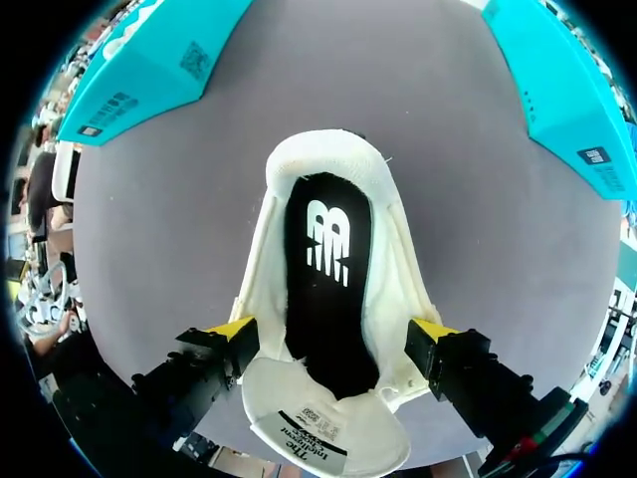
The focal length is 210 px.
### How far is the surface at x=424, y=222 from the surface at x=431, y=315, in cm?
10.1 centimeters

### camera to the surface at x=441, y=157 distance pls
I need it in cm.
16.6 centimeters

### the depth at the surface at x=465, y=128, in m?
0.159 meters

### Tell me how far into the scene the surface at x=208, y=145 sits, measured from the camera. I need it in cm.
17.7 centimeters

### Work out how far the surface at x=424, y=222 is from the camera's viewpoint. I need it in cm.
17.4 centimeters

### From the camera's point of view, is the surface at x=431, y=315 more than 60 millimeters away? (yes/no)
yes

